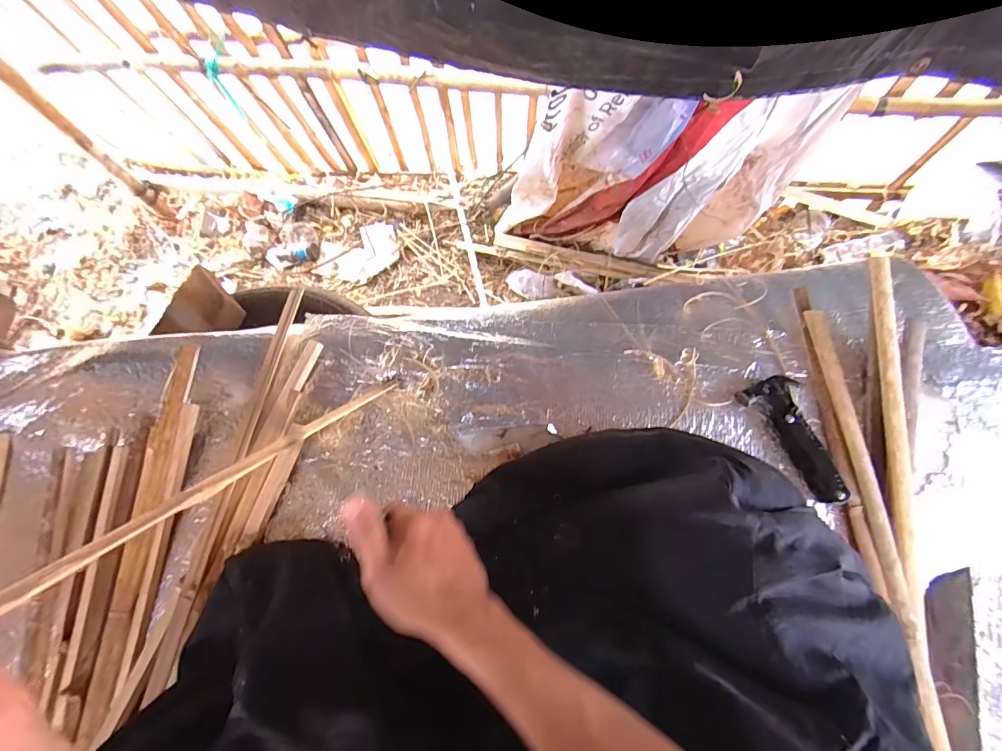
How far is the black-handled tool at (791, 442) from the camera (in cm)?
52.2
